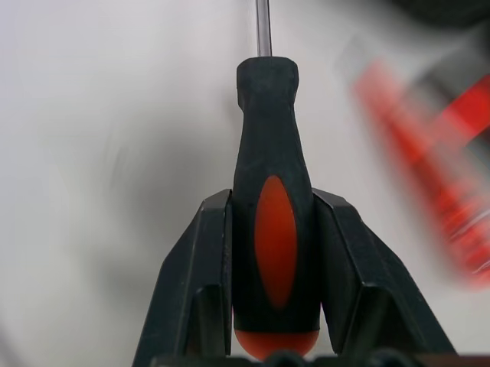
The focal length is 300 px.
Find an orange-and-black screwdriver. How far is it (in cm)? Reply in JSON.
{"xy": [274, 221], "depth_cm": 7.6}
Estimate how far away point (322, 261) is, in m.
0.07
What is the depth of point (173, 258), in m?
0.07
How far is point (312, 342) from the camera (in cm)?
7.7
